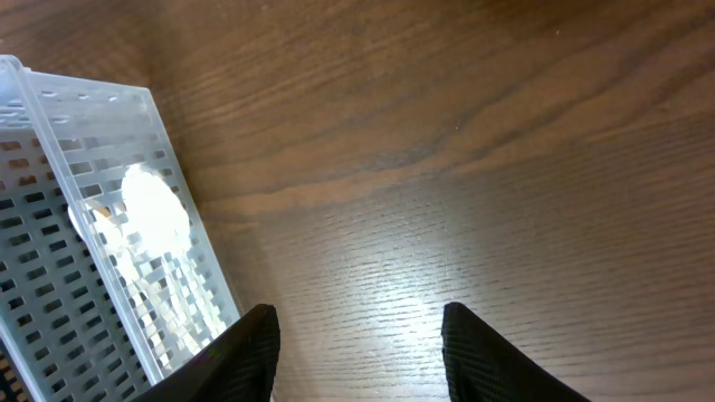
Query: Which is closer: the point at [207, 91], the point at [89, 173]?
Result: the point at [89, 173]
Query: Compared with the point at [260, 331], is the point at [696, 94] farther from the camera? True or false?
Result: true
Query: In three-dimensional space, how far apart are the point at [282, 128] and the point at [207, 91]? (Unit: inches)
Result: 2.4 inches
